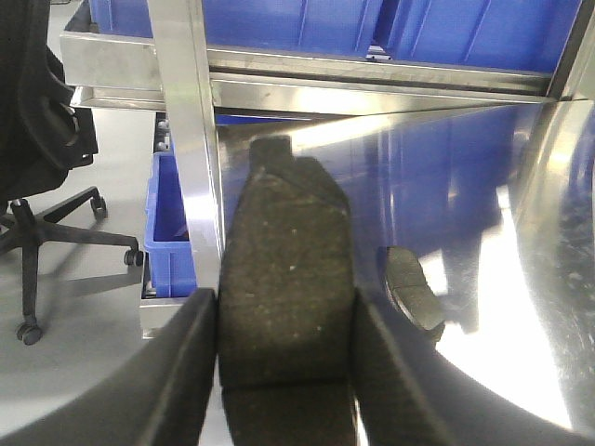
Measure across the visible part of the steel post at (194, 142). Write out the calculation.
Actual span ≈ 6.2 cm
Edge pixels: (174, 145), (217, 140)
Apparent span = √((217 − 174)² + (145 − 140)²) = 43 px
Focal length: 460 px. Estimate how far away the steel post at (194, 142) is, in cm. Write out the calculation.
Distance = focal length × actual span / apparent span = 460 × 6.2 / 43 = 66.3 cm
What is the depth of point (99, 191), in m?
1.801
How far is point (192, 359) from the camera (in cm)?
8.6
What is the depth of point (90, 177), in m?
1.867
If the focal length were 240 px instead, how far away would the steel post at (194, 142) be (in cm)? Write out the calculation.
Distance = focal length × actual span / apparent span = 240 × 6.2 / 43 = 34.6 cm
